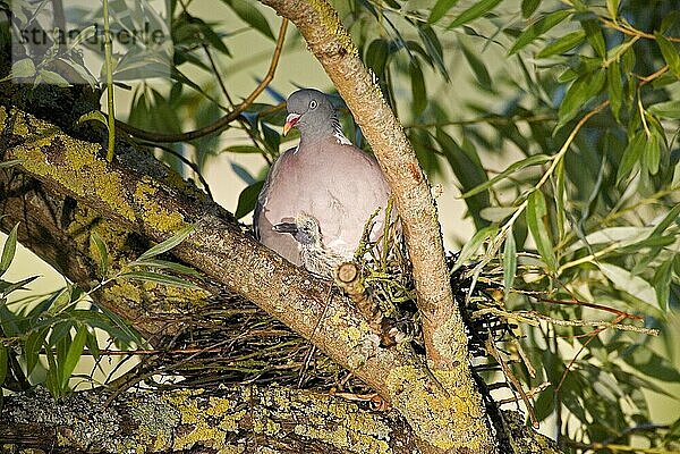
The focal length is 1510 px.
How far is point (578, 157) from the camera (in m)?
2.13
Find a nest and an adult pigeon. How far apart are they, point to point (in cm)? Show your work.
Nest: pixel (291, 355), depth ≈ 149.5 cm
Adult pigeon: pixel (320, 182), depth ≈ 155.6 cm
Difference across the image ≈ 17.6 cm
Depth difference = 155.6 - 149.5 = 6.1 cm
Total distance = √(difference across the image² + depth difference²) = √(17.6² + 6.1²) = 18.6 cm
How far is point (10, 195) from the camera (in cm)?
158.2
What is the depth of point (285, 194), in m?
1.58
